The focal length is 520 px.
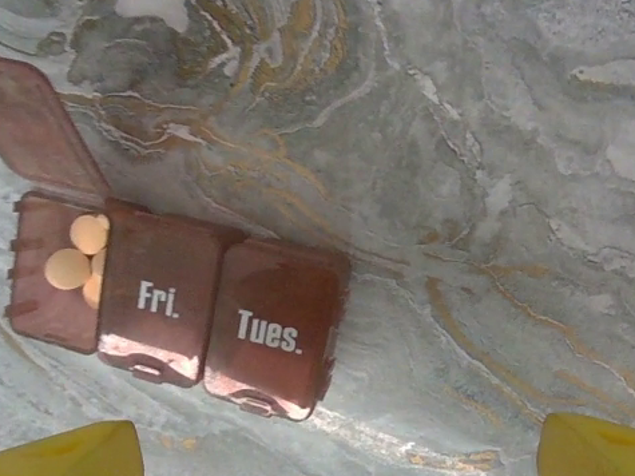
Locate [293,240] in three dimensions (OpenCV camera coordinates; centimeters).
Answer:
(-0.6, 0.1, 14.1)

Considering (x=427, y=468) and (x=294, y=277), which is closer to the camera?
(x=294, y=277)

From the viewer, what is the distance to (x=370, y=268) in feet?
0.449

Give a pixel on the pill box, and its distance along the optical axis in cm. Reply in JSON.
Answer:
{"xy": [219, 318], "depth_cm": 12.2}

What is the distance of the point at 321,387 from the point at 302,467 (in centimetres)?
3.8

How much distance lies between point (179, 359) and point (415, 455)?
6.8 centimetres

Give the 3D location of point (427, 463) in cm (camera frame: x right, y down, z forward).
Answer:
(3.0, 6.1, 14.0)

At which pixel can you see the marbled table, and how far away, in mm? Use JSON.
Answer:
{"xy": [547, 125], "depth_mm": 123}

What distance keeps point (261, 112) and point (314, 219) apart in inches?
1.24

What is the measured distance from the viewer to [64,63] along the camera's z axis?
0.149 metres

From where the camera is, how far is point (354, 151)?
0.134 metres

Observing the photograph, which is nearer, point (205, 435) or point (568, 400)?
point (568, 400)

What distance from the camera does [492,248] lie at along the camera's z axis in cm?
12.9

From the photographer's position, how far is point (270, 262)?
0.119 m

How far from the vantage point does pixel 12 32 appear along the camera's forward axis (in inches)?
5.98

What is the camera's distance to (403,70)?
0.424ft

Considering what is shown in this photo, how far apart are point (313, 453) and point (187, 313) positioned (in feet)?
0.188

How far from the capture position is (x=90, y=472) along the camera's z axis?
7.7 cm

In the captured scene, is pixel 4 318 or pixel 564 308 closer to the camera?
pixel 564 308

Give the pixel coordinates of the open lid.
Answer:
(19, 118)
